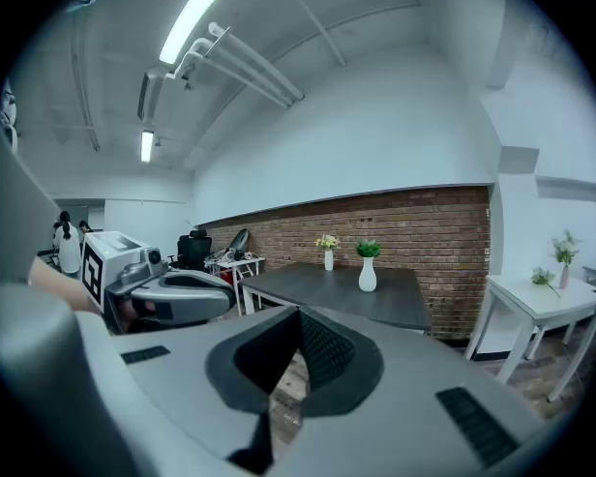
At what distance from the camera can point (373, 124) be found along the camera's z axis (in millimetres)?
1012

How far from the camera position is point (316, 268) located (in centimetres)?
140.9

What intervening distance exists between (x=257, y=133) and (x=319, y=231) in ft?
5.821

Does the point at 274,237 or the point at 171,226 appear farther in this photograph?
the point at 171,226

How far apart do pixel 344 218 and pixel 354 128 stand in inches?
34.61

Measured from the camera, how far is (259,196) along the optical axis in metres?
1.896

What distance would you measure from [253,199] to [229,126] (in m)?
1.673

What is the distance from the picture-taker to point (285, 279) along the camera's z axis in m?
1.151

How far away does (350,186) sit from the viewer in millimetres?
1202

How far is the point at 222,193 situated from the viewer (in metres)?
2.534

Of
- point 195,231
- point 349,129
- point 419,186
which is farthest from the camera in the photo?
point 195,231

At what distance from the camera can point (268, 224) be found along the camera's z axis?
2023 mm

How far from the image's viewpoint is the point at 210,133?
2228 millimetres

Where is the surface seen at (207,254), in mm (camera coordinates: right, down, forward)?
(-1808, 336, 2643)

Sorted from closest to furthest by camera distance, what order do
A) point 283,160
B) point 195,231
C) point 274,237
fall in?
1. point 283,160
2. point 274,237
3. point 195,231

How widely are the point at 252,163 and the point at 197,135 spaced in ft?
5.796

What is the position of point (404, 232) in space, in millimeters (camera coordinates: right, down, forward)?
(909, -46, 1077)

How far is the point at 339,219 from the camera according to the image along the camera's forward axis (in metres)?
1.425

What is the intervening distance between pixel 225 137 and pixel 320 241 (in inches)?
116.18

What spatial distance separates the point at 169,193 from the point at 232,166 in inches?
100.28

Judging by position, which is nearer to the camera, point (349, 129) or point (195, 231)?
point (349, 129)

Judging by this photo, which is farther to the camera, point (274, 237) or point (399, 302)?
point (274, 237)

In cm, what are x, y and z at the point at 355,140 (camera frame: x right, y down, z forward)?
(52.7, -89.3, 113.1)
